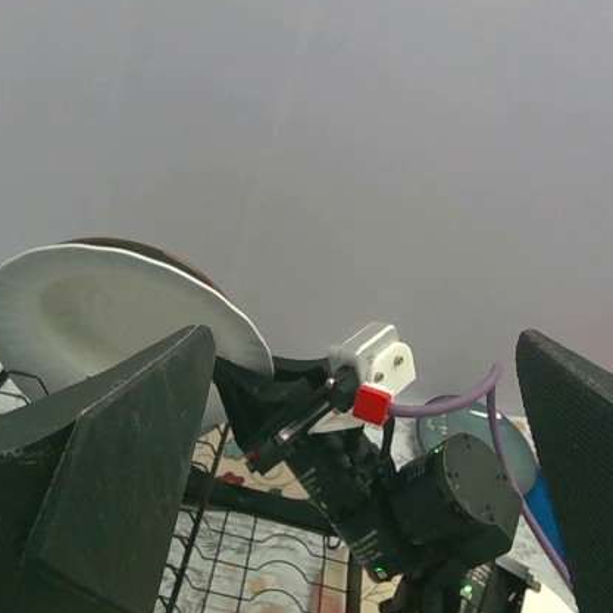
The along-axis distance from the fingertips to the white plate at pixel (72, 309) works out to 18 centimeters.
